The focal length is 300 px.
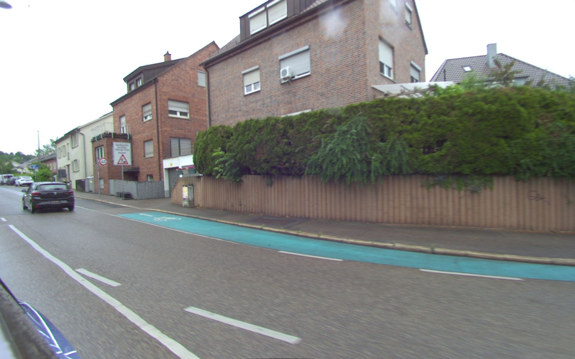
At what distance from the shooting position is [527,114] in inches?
327

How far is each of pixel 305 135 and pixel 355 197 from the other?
8.84 ft

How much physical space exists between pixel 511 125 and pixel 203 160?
11.5 m

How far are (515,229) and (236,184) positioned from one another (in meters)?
10.0

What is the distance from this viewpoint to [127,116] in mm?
26631

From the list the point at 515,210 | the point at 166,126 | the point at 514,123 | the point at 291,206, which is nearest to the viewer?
the point at 514,123

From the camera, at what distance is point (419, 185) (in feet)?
31.3

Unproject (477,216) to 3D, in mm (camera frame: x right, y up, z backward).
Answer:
(5938, -1119, -9129)

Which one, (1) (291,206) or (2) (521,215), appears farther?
(1) (291,206)

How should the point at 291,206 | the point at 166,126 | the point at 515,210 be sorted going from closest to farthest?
the point at 515,210 < the point at 291,206 < the point at 166,126

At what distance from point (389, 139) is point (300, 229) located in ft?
12.9

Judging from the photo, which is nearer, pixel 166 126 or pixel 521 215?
pixel 521 215

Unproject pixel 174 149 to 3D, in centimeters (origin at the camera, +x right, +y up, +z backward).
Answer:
(-841, 220, -2316)

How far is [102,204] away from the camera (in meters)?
20.5

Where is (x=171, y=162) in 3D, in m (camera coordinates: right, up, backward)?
(-7.97, 1.11, -21.37)

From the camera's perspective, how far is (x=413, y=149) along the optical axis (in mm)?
9332

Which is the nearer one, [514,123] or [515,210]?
[514,123]

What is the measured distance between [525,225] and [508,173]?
1641 mm

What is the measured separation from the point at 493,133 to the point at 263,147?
7277mm

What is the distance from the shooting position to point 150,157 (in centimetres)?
2403

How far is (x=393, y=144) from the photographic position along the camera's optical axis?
30.2 ft

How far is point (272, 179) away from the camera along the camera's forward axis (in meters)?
12.0

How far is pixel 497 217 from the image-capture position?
901 cm
